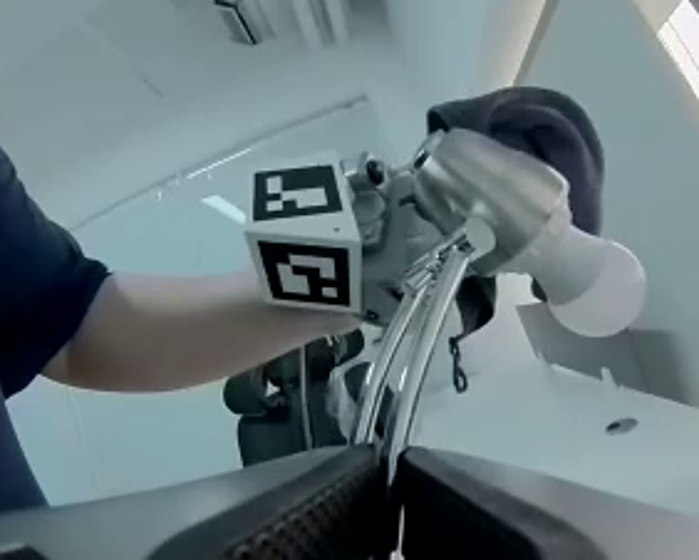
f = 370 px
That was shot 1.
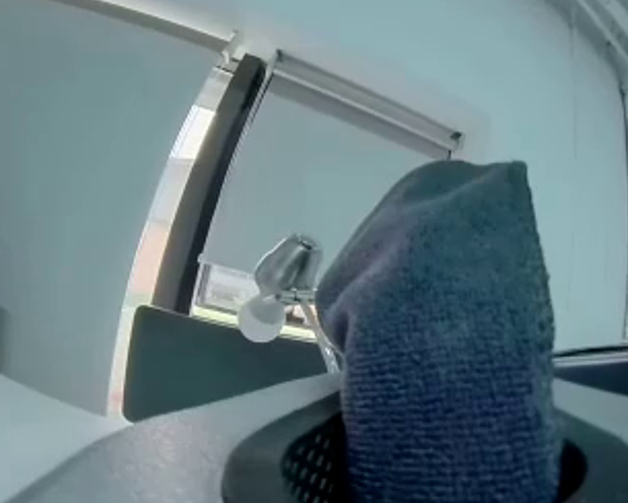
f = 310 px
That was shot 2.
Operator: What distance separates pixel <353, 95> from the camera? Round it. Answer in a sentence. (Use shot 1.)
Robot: I'd estimate 2.1 meters.
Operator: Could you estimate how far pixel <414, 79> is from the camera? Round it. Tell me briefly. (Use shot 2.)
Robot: Close to 0.9 meters.
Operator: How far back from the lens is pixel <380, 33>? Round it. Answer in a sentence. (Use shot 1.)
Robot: It's about 2.1 meters away.
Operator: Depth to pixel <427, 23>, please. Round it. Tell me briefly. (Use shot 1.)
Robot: Depth: 1.4 meters.
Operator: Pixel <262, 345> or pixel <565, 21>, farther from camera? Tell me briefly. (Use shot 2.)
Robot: Pixel <565, 21>, I'd say.
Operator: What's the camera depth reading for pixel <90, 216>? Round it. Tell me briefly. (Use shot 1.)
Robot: Maybe 2.3 meters.
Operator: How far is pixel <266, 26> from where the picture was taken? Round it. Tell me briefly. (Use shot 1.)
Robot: 2.2 meters, roughly.
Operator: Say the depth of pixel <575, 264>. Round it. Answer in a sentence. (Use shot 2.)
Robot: Its depth is about 1.0 meters.
